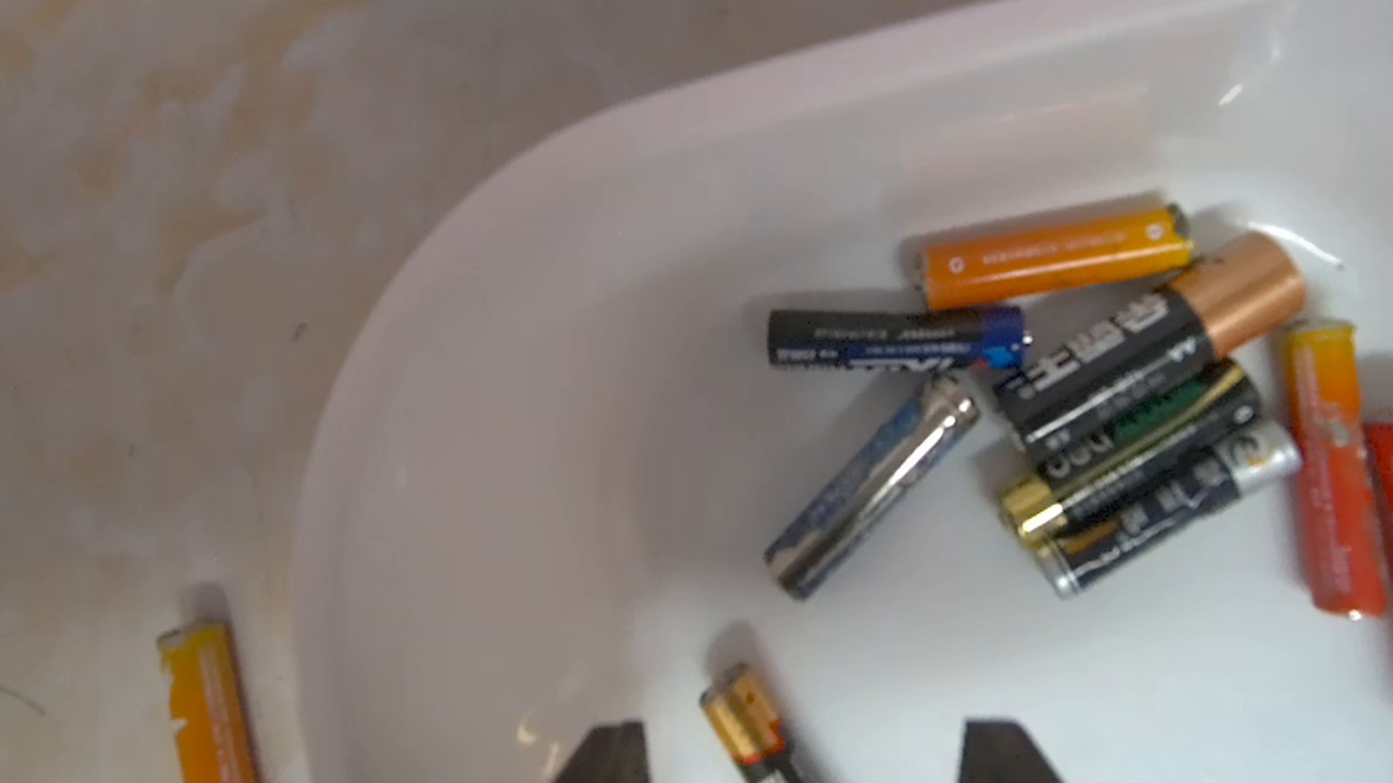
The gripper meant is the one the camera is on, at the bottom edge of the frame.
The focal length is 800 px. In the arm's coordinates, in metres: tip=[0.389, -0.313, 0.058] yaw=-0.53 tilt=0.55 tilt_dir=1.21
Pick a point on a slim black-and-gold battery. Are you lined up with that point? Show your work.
Slim black-and-gold battery: pixel (733, 700)
Spot straight below the gripper: (825, 636)
Error right in the image ≈ -0.016 m
Error up in the image ≈ -0.009 m
Image right, in the arm's axes = (cos(yaw), sin(yaw)) = (cos(-0.53), sin(-0.53)) = (0.863, -0.506)
Image up, in the arm's axes = (-sin(yaw), cos(yaw)) = (0.506, 0.863)
Move = error right × image right + error up × image up = -0.016 × (0.863, -0.506) + (-0.009) × (0.506, 0.863) = (-0.018, 0.000) m
Target = tip + move = (0.389, -0.313) + (-0.018, 0.000) = (0.371, -0.313) m
Distance to move = √((-0.018)² + 0.000²) = 0.018 m
Lined up (within 0.02 m)? 0.018 < 0.02, so yes
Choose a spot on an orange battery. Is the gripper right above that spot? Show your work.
Orange battery: pixel (195, 651)
Spot straight below the gripper: (825, 636)
Error right in the image ≈ -0.118 m
Error up in the image ≈ -0.005 m
Image right, in the arm's axes = (cos(yaw), sin(yaw)) = (cos(-0.53), sin(-0.53)) = (0.863, -0.506)
Image up, in the arm's axes = (-sin(yaw), cos(yaw)) = (0.506, 0.863)
Move = error right × image right + error up × image up = -0.118 × (0.863, -0.506) + (-0.005) × (0.506, 0.863) = (-0.104, 0.055) m
Target = tip + move = (0.389, -0.313) + (-0.104, 0.055) = (0.285, -0.258) m
Distance to move = √((-0.104)² + 0.055²) = 0.118 m
Lined up (within 0.02 m)? 0.118 ≥ 0.02, so no
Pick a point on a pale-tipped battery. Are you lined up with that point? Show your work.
Pale-tipped battery: pixel (916, 437)
Spot straight below the gripper: (825, 636)
Error right in the image ≈ 0.015 m
Error up in the image ≈ 0.033 m
Image right, in the arm's axes = (cos(yaw), sin(yaw)) = (cos(-0.53), sin(-0.53)) = (0.863, -0.506)
Image up, in the arm's axes = (-sin(yaw), cos(yaw)) = (0.506, 0.863)
Move = error right × image right + error up × image up = 0.015 × (0.863, -0.506) + 0.033 × (0.506, 0.863) = (0.030, 0.021) m
Target = tip + move = (0.389, -0.313) + (0.030, 0.021) = (0.419, -0.292) m
Distance to move = √(0.030² + 0.021²) = 0.037 m
Lined up (within 0.02 m)? 0.037 ≥ 0.02, so no
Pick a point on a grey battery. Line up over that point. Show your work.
Grey battery: pixel (1256, 458)
Spot straight below the gripper: (825, 636)
Error right in the image ≈ 0.070 m
Error up in the image ≈ 0.031 m
Image right, in the arm's axes = (cos(yaw), sin(yaw)) = (cos(-0.53), sin(-0.53)) = (0.863, -0.506)
Image up, in the arm's axes = (-sin(yaw), cos(yaw)) = (0.506, 0.863)
Move = error right × image right + error up × image up = 0.070 × (0.863, -0.506) + 0.031 × (0.506, 0.863) = (0.076, -0.009) m
Target = tip + move = (0.389, -0.313) + (0.076, -0.009) = (0.465, -0.322) m
Distance to move = √(0.076² + (-0.009)²) = 0.077 m
Lined up before the move (within 0.02 m)? 0.077 ≥ 0.02, so no
